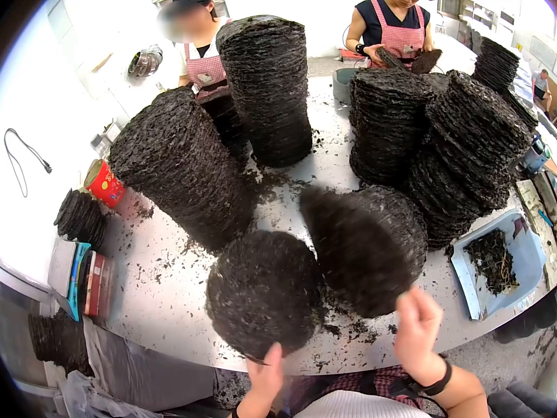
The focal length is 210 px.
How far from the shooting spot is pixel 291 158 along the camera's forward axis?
0.641m

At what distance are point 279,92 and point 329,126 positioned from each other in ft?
1.147

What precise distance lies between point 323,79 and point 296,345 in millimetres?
1067

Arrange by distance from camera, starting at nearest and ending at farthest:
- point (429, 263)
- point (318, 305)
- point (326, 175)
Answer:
1. point (318, 305)
2. point (429, 263)
3. point (326, 175)

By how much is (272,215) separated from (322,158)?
0.801 ft

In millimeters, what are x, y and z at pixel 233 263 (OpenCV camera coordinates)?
(-63, 74, 283)

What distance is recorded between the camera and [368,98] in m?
0.390

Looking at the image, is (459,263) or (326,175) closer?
(459,263)

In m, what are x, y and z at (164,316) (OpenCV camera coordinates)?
(-0.340, 0.309, 0.503)

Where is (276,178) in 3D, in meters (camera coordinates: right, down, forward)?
(-0.008, -0.092, 0.647)

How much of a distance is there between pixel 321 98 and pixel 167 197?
0.743m

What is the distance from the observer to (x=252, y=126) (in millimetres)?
545

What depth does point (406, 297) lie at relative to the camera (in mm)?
192

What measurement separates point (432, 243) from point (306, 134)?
47.4cm

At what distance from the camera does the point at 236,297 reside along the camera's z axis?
26.4 cm

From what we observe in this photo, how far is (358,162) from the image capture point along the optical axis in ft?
1.867

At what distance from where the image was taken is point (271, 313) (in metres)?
0.272

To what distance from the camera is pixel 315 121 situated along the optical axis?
74.4 cm

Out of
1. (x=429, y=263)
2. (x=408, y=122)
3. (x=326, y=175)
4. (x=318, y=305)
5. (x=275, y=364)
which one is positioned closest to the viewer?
(x=275, y=364)

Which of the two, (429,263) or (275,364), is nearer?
(275,364)

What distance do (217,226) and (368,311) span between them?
365mm

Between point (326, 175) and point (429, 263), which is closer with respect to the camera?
point (429, 263)

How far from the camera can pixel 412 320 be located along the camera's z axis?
0.182 meters
